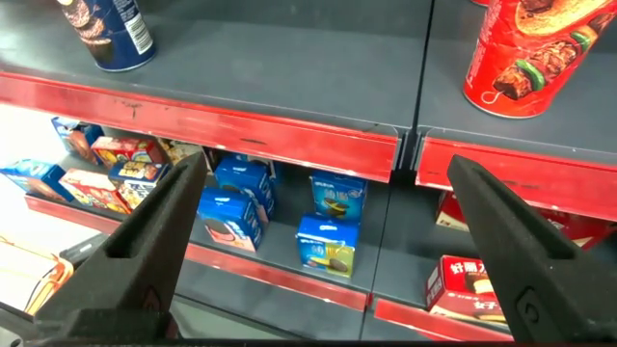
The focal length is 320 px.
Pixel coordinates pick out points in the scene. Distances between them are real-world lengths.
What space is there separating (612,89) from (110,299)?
14.36 inches

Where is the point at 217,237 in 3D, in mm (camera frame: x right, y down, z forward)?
(-185, 133, 646)

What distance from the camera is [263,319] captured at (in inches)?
38.84

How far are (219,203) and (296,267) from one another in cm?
19.6

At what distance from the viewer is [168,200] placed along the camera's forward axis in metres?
0.096

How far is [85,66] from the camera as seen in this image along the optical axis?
1.152 ft

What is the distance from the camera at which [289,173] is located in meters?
0.764

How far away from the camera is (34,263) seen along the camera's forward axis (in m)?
1.291

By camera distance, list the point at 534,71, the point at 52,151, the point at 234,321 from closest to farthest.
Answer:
the point at 534,71 < the point at 52,151 < the point at 234,321

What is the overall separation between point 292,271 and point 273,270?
0.042m

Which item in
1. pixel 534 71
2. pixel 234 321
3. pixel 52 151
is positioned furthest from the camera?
pixel 234 321

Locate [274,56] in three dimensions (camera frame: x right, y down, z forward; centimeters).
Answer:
(-3.5, -12.4, 33.5)

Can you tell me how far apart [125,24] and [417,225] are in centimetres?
60.1

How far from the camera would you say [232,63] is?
13.14 inches

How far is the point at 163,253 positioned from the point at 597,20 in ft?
0.857

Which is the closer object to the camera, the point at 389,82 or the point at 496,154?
the point at 496,154

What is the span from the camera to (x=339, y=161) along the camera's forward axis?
0.901ft

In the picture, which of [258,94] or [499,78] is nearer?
[499,78]

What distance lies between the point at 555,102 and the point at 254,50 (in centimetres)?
28.6

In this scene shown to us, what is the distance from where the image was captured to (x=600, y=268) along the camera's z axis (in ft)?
0.238

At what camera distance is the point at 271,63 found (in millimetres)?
327

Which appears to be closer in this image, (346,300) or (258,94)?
(258,94)

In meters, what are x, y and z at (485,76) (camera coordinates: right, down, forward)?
(0.136, -0.074, 0.239)
